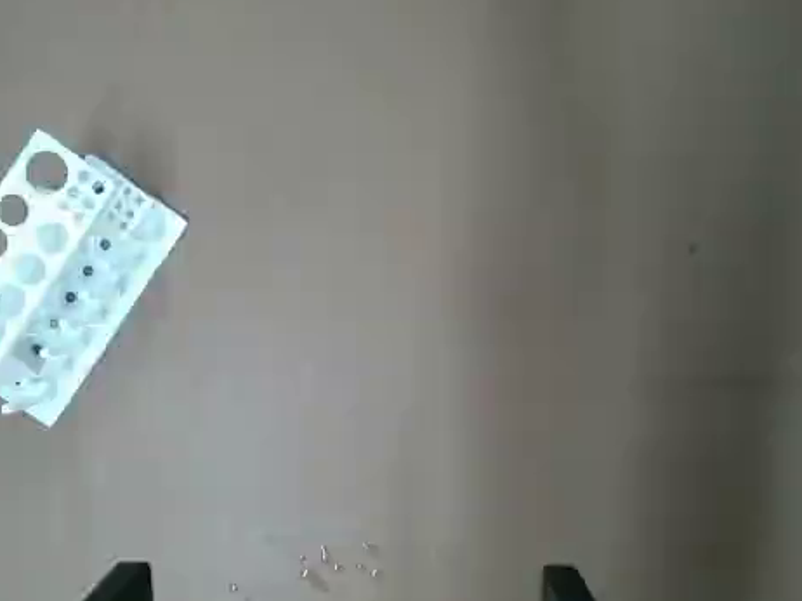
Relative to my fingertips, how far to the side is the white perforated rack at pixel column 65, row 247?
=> 22.8 cm to the left, approximately.
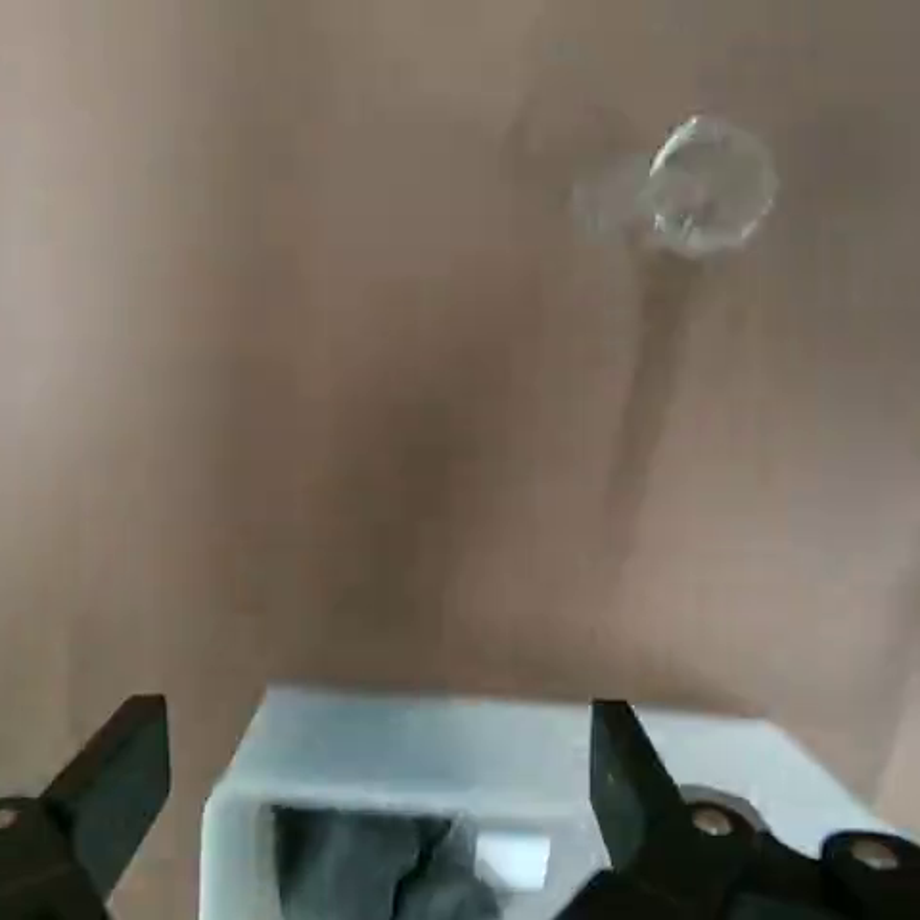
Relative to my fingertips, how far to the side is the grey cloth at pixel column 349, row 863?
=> 3.5 cm to the left, approximately.
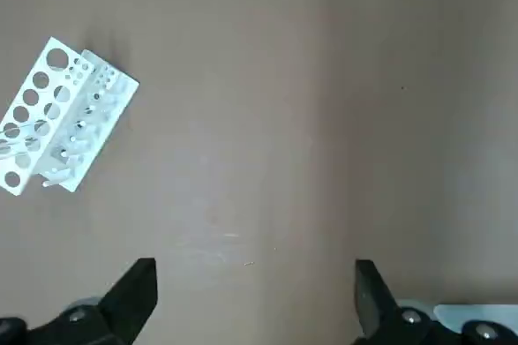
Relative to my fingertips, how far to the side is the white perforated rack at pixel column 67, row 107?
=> 28.4 cm to the left, approximately.
